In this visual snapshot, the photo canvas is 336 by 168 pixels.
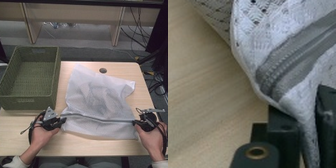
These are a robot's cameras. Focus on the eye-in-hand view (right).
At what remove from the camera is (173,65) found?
171 mm

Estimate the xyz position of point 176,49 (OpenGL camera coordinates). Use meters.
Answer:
(-0.046, 0.021, -0.180)

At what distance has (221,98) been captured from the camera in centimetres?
15.6

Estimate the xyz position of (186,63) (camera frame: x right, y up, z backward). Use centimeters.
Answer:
(-3.8, 1.2, -17.3)

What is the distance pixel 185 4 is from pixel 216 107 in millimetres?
95

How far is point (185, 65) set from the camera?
172 mm

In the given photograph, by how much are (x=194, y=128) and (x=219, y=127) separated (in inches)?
0.48

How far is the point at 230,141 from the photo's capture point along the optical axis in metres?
0.14

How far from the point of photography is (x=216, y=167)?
0.13 metres

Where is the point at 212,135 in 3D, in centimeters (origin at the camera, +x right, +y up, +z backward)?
(-1.9, -2.6, -14.2)

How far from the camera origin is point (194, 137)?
0.463ft

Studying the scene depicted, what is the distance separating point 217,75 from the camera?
0.17 meters

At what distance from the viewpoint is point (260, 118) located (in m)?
0.15

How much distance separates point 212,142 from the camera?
5.48 inches
